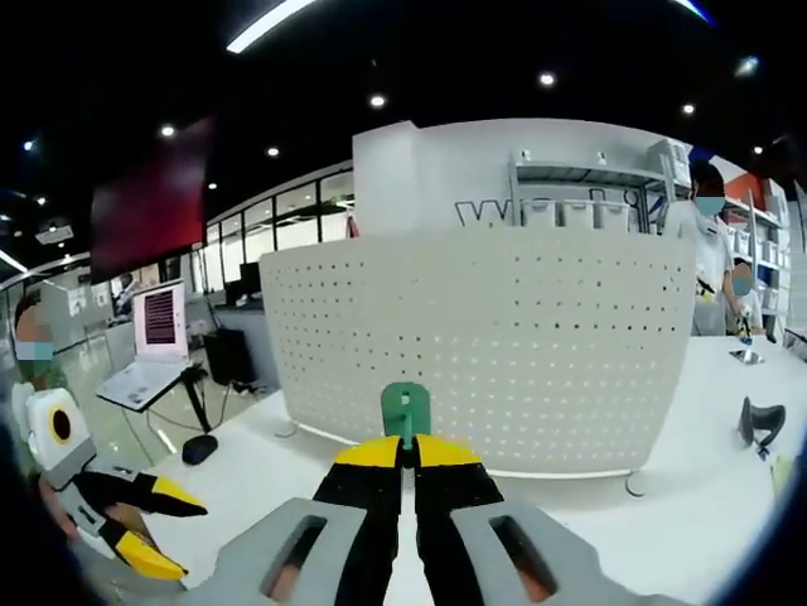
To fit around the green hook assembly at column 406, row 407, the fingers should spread 25 millimeters.
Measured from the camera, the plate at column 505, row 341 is 316 millimeters away.
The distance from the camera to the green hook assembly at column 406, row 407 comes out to 130 millimeters.
